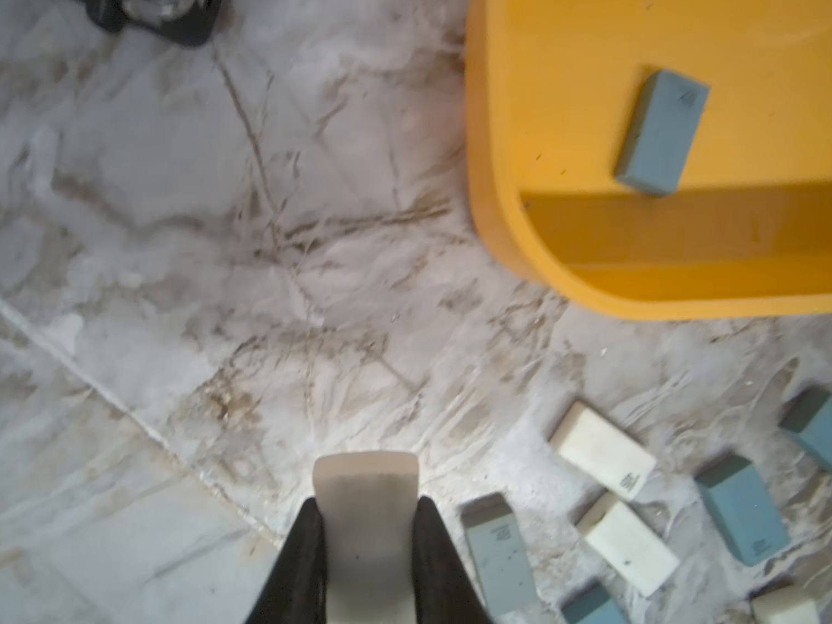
If the cream-white eraser at [614, 531] slid steadily leftward across the picture while the white eraser at [782, 602] stayed put, would their side-to-side gap shrink at first?
A. yes B. no

B

To guide a person at the camera from the white eraser at [782, 602] to the cream-white eraser at [614, 531], do I say go right or left?
A. left B. right

A

Reading the photo row by row from the bottom, which of the blue eraser at [672, 102] or the cream-white eraser at [614, 531] would you reach first?
A. the cream-white eraser B. the blue eraser

A

